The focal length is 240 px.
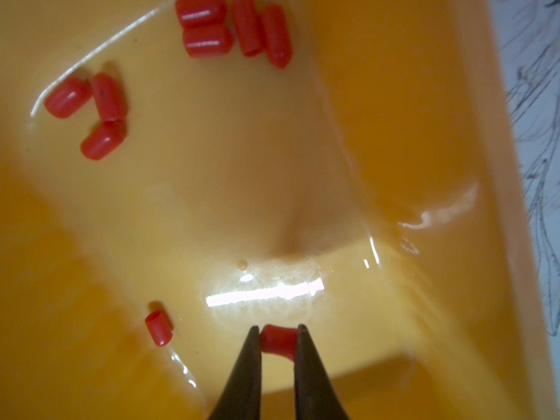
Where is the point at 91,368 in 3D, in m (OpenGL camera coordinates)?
(-0.086, -0.067, -0.107)

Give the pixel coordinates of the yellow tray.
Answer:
(420, 146)

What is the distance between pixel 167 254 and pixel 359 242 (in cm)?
9.9

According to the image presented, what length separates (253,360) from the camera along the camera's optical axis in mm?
77

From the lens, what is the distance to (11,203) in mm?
100

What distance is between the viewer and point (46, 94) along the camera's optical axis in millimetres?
101

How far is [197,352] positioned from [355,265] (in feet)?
0.34

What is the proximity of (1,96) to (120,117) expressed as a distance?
45mm

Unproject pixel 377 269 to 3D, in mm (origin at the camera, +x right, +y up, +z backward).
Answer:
(49, -28, -121)

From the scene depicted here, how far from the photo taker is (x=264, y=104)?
101mm

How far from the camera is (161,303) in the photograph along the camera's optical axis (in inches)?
5.22

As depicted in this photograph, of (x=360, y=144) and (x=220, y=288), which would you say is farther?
(x=220, y=288)

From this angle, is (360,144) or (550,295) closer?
(360,144)

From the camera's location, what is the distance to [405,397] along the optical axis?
133 millimetres

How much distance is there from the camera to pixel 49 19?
0.09 metres

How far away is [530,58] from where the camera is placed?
9.7 centimetres

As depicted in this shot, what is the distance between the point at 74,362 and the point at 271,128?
12.8cm
